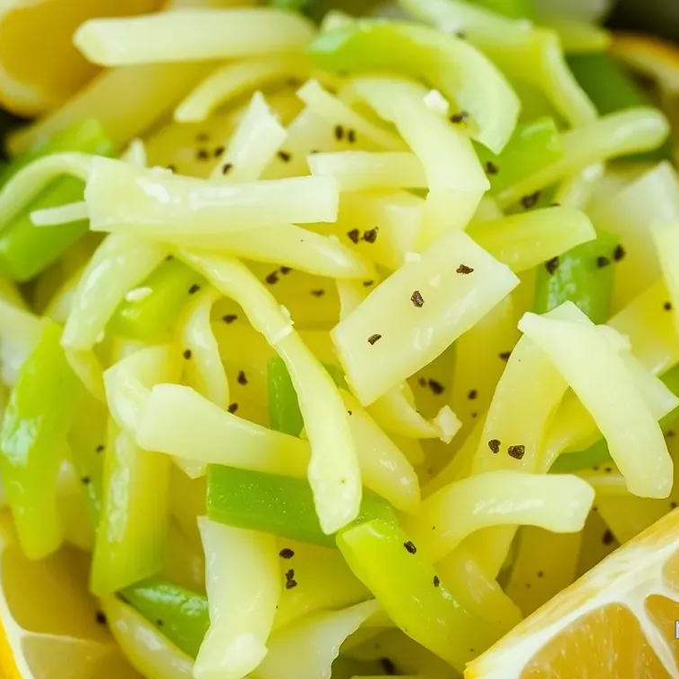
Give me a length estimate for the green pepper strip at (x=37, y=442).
36 millimeters
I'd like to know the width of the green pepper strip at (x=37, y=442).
10 millimeters
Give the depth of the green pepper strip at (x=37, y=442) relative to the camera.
257 millimeters
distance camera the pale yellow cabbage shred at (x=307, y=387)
243 millimeters
